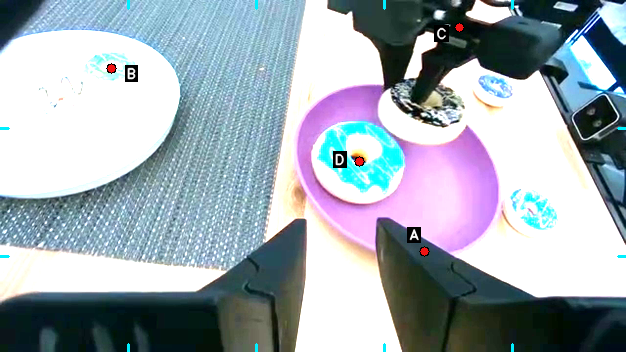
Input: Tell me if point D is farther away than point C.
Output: yes
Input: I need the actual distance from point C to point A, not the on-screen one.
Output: 22.6 cm
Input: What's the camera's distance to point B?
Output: 30.3 cm
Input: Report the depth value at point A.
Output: 7.7 cm
